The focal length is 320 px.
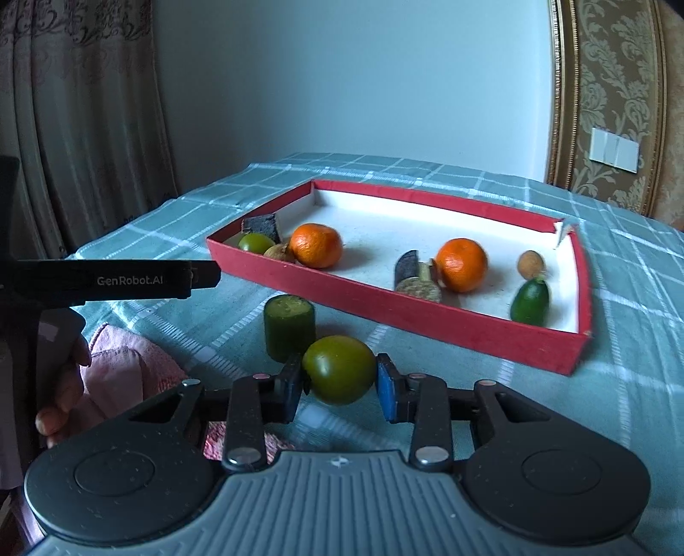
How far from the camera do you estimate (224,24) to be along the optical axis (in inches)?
28.08

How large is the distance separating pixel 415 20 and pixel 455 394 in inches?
36.10

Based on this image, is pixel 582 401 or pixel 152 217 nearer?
pixel 582 401

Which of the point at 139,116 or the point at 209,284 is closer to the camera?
the point at 209,284

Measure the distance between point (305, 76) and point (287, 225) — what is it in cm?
67.7

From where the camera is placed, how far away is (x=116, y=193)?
848 millimetres

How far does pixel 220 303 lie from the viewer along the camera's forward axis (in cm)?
25.2

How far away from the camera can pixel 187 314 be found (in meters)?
0.242

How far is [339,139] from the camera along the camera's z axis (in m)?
0.860

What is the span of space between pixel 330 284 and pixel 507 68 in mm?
826

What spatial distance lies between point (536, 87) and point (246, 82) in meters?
0.851

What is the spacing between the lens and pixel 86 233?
0.690 meters

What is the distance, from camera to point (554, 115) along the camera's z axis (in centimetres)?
56.9

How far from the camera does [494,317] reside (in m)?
0.171

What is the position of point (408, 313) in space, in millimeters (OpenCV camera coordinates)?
(44, 17, 200)

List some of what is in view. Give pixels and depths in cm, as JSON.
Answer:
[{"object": "green fruit", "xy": [340, 368], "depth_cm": 12.1}]

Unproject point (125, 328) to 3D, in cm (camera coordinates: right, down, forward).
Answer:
(-18.2, 3.6, 22.7)

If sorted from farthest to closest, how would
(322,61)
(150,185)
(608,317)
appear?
1. (150,185)
2. (322,61)
3. (608,317)
